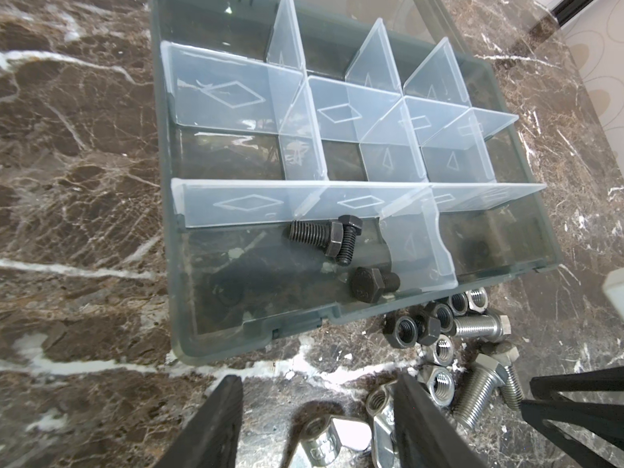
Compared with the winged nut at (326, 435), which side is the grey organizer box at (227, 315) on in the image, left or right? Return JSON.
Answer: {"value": "left"}
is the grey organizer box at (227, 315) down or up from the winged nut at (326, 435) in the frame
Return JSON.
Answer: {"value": "up"}
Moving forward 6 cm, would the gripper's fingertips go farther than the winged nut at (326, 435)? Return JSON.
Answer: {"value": true}
